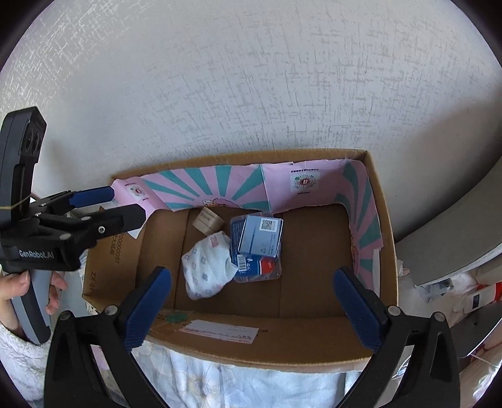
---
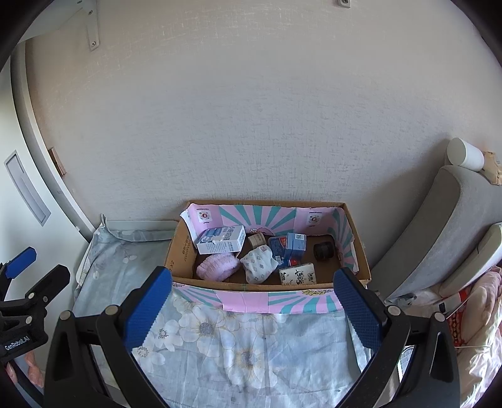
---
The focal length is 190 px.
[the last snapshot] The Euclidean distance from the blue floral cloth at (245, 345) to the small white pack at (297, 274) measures 6.0 inches.
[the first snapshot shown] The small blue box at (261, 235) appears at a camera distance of 7.2 inches.
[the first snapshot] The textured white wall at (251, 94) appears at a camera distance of 4.8 inches.
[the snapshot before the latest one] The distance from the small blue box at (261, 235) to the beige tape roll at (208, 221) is 3.1 inches.
